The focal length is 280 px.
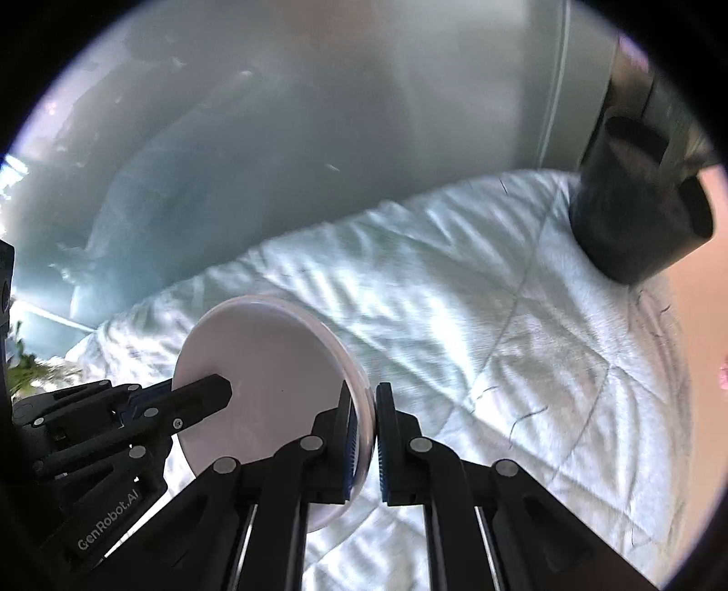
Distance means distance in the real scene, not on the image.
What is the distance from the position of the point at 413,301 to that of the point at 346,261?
0.233 ft

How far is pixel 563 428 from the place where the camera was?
0.525 feet

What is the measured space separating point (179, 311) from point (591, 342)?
374 mm

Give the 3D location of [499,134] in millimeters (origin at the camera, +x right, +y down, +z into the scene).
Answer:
(199, -275, 325)

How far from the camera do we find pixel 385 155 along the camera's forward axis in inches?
13.64

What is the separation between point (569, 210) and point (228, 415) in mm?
337

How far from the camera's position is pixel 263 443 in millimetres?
140

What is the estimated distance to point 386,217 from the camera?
0.25m

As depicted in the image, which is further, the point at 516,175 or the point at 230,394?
the point at 516,175

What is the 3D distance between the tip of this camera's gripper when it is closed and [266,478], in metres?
0.08

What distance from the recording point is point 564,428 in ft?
0.52

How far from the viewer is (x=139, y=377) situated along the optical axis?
23.7cm

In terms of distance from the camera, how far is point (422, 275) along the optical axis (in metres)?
0.22

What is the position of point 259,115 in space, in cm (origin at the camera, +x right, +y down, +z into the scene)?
(-13.0, -23.8, 25.1)

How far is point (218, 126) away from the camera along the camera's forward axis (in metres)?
0.24

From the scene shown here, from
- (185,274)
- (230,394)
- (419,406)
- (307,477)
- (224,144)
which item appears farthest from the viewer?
(185,274)

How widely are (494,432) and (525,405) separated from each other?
0.100 feet

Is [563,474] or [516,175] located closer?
[563,474]

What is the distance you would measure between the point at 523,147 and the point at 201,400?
0.50 metres

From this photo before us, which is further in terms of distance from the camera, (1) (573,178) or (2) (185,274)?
(2) (185,274)

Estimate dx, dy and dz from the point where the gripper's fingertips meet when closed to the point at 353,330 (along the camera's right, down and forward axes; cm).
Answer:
(-1.3, -2.4, 9.4)

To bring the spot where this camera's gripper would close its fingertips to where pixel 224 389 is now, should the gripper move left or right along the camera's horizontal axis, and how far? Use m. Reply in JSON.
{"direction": "left", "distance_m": 0.083}

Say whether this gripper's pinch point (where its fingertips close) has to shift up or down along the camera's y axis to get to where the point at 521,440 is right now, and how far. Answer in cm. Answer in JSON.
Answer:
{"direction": "down", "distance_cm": 5.6}

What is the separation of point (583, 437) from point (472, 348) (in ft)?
0.40

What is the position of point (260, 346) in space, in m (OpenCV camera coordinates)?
(-0.058, 0.017, 0.139)

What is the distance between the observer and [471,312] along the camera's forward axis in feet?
0.67

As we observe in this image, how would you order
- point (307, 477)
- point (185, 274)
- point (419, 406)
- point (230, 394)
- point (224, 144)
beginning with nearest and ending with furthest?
1. point (307, 477)
2. point (230, 394)
3. point (419, 406)
4. point (224, 144)
5. point (185, 274)
